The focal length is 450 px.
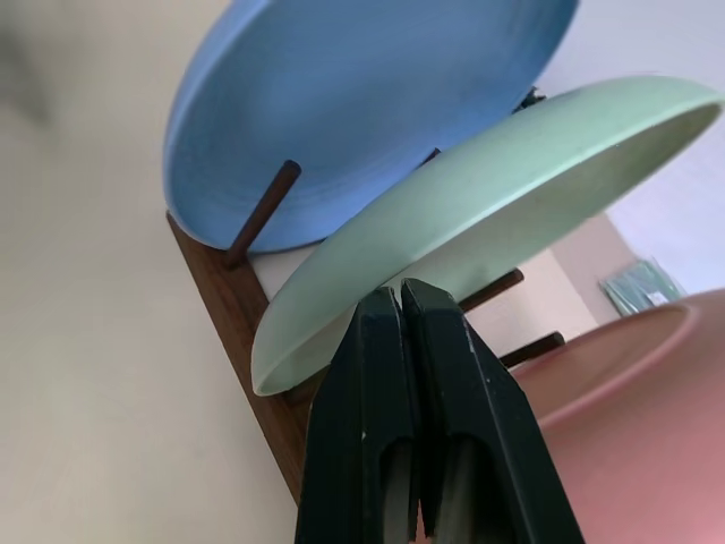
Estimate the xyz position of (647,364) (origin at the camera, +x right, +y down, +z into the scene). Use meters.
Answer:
(0.083, 0.027, 0.127)

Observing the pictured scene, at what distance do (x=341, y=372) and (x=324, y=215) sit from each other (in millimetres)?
199

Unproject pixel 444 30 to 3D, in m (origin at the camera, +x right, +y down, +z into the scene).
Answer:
(0.038, -0.103, 0.189)

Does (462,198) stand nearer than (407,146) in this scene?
Yes

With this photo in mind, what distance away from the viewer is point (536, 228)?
20.6cm

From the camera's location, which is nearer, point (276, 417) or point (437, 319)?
point (437, 319)

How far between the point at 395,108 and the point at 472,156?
0.13 m

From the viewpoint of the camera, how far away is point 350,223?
4.46 inches

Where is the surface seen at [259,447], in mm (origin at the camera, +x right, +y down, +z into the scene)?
(-48, 87, 221)

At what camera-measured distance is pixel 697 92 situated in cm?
11.1

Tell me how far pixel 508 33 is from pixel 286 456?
0.23 m

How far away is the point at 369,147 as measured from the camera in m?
0.24

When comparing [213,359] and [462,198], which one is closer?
[462,198]

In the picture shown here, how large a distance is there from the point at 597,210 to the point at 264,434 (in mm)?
190

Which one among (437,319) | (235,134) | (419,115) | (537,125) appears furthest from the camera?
(419,115)

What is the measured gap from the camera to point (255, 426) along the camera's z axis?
22.4 centimetres

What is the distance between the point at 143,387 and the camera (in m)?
0.20

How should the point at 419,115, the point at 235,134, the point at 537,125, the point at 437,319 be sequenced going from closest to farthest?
1. the point at 437,319
2. the point at 537,125
3. the point at 235,134
4. the point at 419,115

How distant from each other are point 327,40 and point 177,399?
170mm

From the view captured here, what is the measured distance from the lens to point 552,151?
0.10 meters

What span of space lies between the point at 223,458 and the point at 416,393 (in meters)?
0.17

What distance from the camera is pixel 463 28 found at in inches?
7.63

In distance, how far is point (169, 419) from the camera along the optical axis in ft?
0.67
